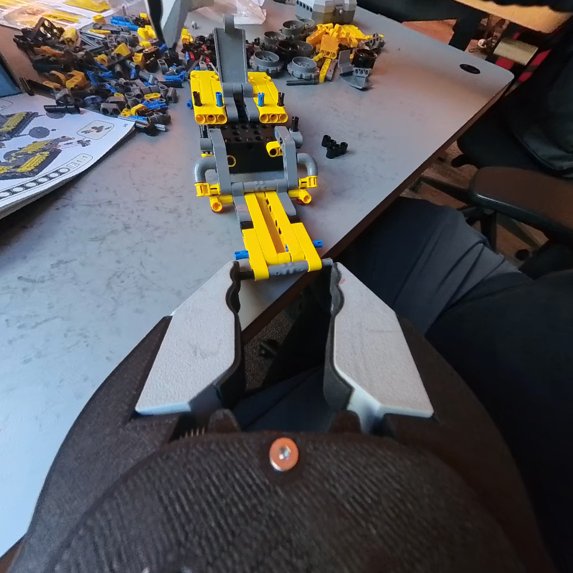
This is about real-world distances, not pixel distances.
**Straight-line distance, pixel (x=544, y=104) to pixel (x=432, y=412)?**
Looks like 104.4 centimetres.

**Tell which is farther away: pixel (x=174, y=303) or pixel (x=426, y=358).**
That's pixel (x=174, y=303).

**Identify whichever of pixel (x=101, y=158) and pixel (x=432, y=412) lies farther from the camera.**
Pixel (x=101, y=158) is further away.

**Report the depth difference of pixel (x=544, y=104) with respect to pixel (x=64, y=372).**
Roughly 54.6 centimetres.

